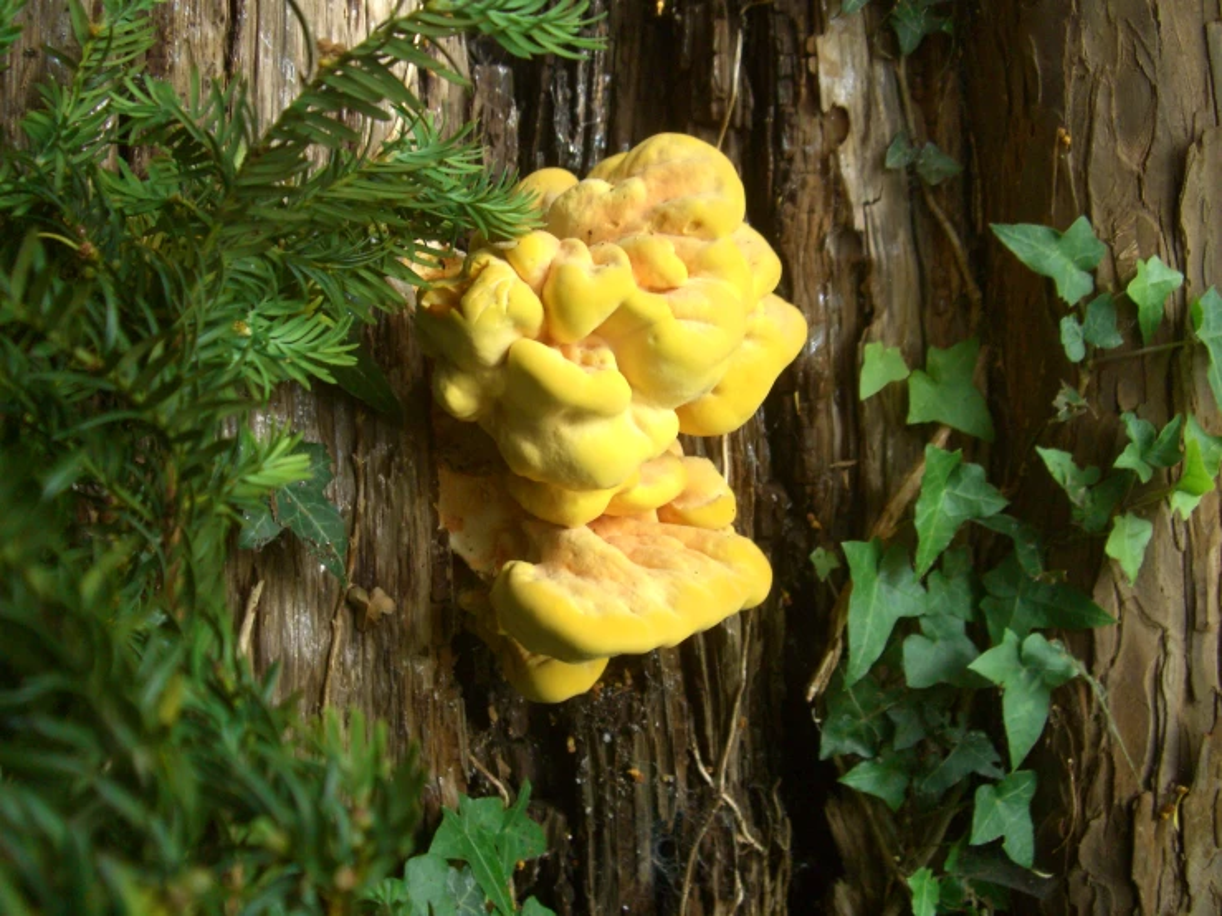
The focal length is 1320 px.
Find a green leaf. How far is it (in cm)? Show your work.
Position in the image: (877, 601)
Edges: (859, 680), (888, 548)
Span in the image = √((888 − 859)² + (680 − 548)²) = 135 px
Actual span ≈ 4.8 cm
Depth = focal length × actual span / span in the image = 1320 × 4.8 / 135 = 46.9 cm
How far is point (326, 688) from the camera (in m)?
0.415
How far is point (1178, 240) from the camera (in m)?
0.448
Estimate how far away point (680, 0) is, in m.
0.500
